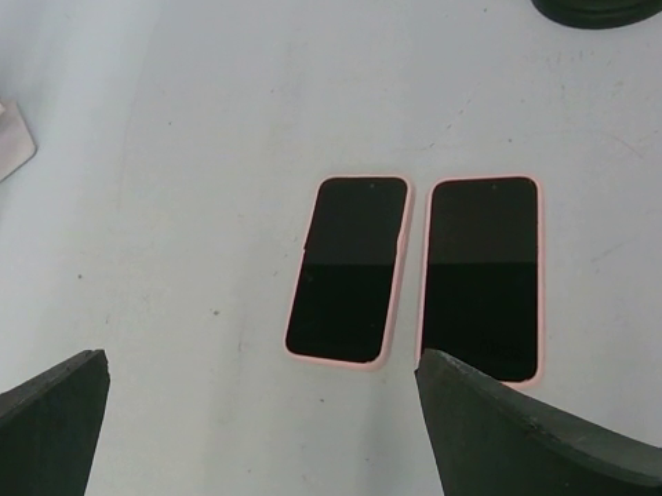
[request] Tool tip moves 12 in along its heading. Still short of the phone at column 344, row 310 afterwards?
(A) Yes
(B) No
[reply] (B) No
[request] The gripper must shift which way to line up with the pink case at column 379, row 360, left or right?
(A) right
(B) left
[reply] (A) right
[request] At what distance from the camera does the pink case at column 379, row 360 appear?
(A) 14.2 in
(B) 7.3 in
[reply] (A) 14.2 in
